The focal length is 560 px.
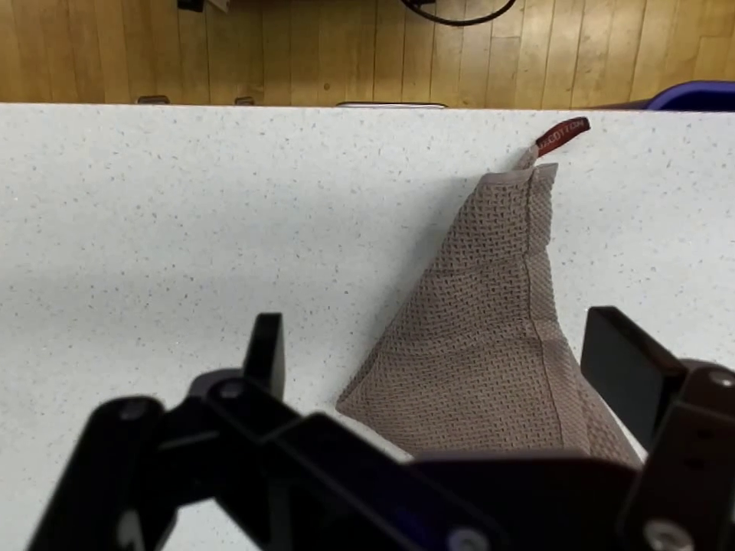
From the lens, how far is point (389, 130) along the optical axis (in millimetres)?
365

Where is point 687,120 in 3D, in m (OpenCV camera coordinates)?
(0.201, -0.098, 0.367)

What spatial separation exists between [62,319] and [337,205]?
226mm

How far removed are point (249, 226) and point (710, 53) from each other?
1219mm

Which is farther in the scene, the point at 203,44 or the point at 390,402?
the point at 203,44

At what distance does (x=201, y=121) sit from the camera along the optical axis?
363mm

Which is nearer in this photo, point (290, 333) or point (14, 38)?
point (290, 333)

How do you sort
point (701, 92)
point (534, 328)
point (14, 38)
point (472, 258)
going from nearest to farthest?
point (472, 258)
point (534, 328)
point (701, 92)
point (14, 38)

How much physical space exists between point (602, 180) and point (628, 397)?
0.268 meters

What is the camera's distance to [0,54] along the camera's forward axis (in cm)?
116.6

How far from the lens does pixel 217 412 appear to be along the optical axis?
0.104 m

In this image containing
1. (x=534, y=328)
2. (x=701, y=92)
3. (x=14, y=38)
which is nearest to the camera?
(x=534, y=328)

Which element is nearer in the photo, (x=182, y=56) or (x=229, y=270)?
(x=229, y=270)

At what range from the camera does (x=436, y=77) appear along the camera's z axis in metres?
1.197

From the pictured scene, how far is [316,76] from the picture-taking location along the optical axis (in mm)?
1190

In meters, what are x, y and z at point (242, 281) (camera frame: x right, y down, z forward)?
(-0.091, 0.004, 0.398)

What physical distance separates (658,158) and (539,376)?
0.164 meters

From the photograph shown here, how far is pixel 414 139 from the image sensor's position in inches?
14.46

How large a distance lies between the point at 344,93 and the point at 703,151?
925 mm

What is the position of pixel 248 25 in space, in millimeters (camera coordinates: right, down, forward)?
(-250, -524, 1150)

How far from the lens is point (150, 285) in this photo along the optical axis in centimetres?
39.9

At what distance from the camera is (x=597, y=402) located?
409 mm

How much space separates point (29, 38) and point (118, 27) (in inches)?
7.95
